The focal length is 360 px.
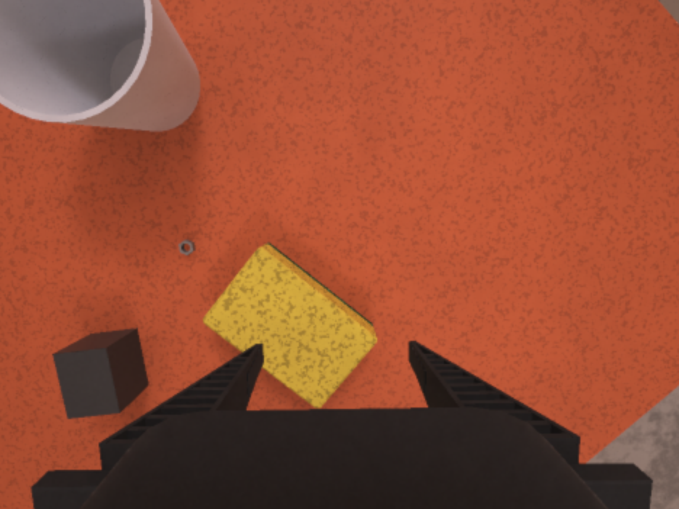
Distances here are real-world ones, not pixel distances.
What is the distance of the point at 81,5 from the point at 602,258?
36.9 cm

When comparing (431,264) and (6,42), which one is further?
(431,264)

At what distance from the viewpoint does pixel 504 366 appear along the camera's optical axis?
27.1 centimetres

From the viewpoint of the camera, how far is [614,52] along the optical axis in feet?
0.788

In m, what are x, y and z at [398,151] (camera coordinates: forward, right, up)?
(0.248, 0.041, 0.072)

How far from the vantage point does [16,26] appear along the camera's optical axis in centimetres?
17.3

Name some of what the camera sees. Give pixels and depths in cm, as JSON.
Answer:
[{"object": "cup", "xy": [76, 47], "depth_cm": 20.6}, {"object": "sponge", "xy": [292, 325], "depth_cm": 23.4}, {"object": "block", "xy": [100, 373], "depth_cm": 22.9}, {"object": "nut", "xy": [183, 250], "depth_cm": 25.3}]

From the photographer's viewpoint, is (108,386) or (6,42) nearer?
(6,42)

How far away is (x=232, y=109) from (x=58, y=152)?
0.422 feet

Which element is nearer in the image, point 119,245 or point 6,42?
point 6,42

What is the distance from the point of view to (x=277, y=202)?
9.92 inches

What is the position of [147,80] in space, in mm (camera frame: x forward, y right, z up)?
(163, -91, 82)

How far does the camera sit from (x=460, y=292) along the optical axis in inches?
10.35

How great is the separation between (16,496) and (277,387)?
23.3 cm

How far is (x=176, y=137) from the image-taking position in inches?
9.62

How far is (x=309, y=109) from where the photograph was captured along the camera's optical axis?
243 mm

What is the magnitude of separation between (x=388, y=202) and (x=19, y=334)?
29.4 cm

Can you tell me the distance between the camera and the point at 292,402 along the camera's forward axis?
10.79 inches
